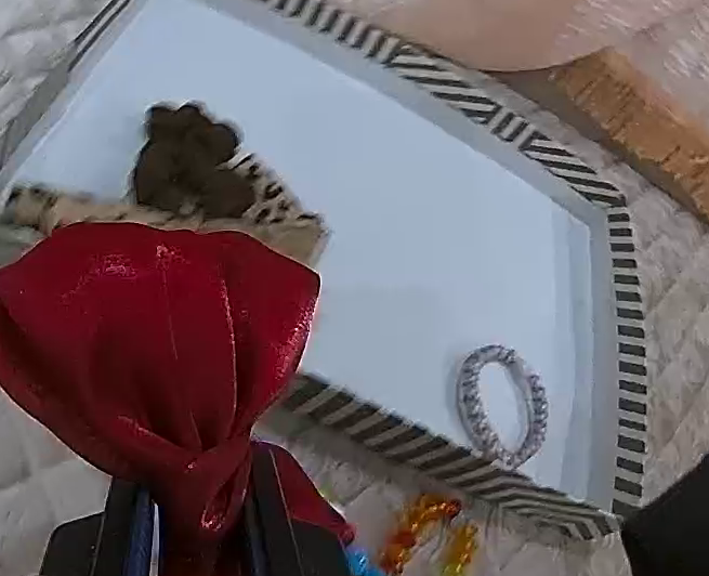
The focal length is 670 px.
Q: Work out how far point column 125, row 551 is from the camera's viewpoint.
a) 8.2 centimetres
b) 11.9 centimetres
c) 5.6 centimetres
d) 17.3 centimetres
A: a
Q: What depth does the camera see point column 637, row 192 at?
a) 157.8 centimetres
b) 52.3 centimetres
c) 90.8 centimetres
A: b
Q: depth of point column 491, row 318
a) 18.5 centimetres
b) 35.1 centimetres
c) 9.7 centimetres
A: b
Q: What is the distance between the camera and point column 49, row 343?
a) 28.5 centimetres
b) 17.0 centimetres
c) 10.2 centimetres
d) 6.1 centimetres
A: c
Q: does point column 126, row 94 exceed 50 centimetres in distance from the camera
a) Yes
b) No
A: b
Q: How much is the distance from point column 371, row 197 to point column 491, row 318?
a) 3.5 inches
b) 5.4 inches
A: a
